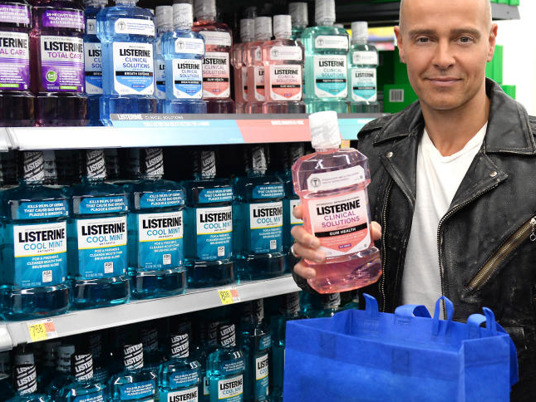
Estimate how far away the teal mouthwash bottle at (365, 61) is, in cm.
280.3
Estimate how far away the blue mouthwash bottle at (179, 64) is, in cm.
228.5
